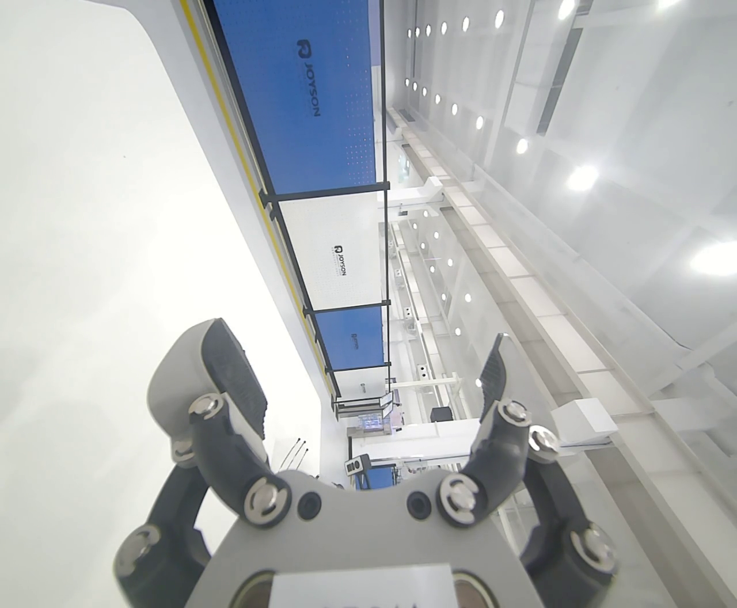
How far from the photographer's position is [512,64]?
376.4 cm

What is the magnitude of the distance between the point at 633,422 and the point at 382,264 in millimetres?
3116

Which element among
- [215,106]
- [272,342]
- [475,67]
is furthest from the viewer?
[475,67]

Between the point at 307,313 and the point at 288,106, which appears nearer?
the point at 288,106

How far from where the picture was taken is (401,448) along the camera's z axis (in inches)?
172.91

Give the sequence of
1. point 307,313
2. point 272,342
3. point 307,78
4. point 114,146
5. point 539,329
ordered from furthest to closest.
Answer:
1. point 539,329
2. point 307,313
3. point 307,78
4. point 272,342
5. point 114,146

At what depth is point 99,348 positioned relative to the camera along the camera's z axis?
198mm

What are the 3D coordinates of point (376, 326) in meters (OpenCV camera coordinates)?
(0.131, 0.060, 3.035)

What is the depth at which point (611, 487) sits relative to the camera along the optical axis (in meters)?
2.915

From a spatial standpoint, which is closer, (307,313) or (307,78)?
(307,78)

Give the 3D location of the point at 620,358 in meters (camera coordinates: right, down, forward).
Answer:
(2.965, 0.424, 2.963)

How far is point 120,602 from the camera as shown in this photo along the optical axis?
18.5 centimetres

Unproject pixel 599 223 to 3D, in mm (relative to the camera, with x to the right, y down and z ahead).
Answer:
(2712, -1144, 2956)

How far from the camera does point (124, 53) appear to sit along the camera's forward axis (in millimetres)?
233

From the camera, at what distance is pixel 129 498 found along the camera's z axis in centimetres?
21.0

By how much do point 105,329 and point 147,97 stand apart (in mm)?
246

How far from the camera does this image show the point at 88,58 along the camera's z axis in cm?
19.7

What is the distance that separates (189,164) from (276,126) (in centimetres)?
209.0

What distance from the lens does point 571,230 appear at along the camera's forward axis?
3330 mm

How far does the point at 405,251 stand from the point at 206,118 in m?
6.036

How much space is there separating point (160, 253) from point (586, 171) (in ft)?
14.089

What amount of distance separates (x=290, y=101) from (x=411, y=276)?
5378 millimetres

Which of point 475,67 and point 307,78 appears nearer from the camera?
point 307,78
